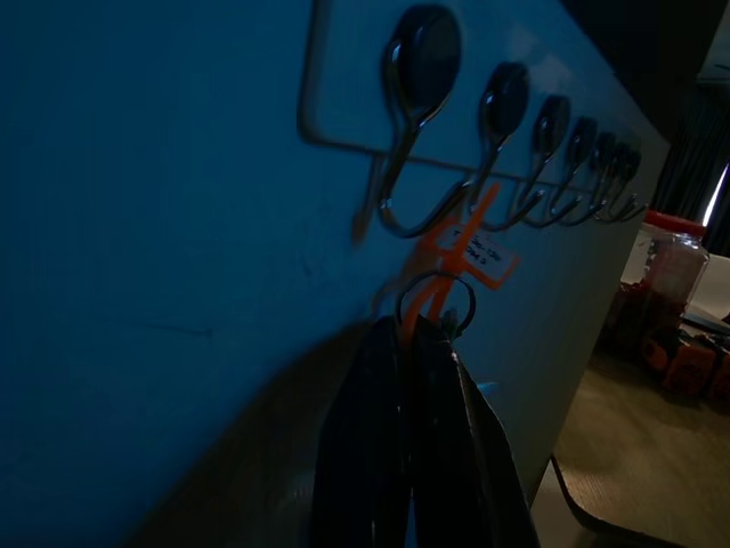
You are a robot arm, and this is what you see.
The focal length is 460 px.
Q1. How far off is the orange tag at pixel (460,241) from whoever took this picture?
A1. Maybe 4.7 in.

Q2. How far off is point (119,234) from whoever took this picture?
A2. Maybe 2.4 in.

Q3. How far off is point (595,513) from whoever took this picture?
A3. Maybe 15.9 in.

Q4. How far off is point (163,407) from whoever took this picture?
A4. Maybe 2.9 in.

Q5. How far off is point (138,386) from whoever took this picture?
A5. Maybe 2.8 in.

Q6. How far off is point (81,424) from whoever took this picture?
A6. Maybe 2.6 in.

